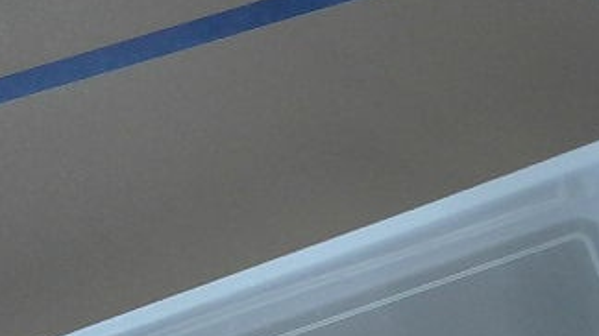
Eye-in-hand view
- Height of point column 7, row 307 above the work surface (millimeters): 0
